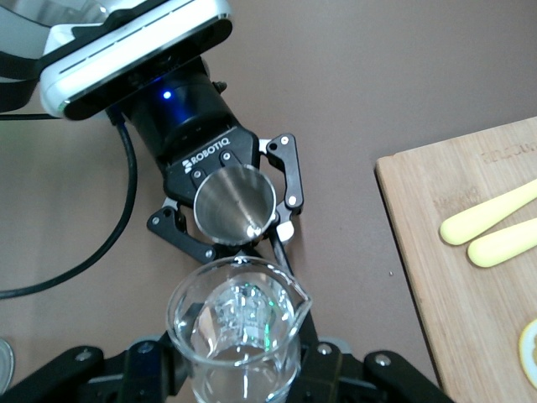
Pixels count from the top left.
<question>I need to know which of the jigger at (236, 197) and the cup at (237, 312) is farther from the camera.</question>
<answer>The jigger</answer>
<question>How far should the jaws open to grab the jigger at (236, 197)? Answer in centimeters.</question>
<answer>About 4.7 centimeters</answer>
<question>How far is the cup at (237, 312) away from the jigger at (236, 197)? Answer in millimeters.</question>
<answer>About 83 millimeters</answer>
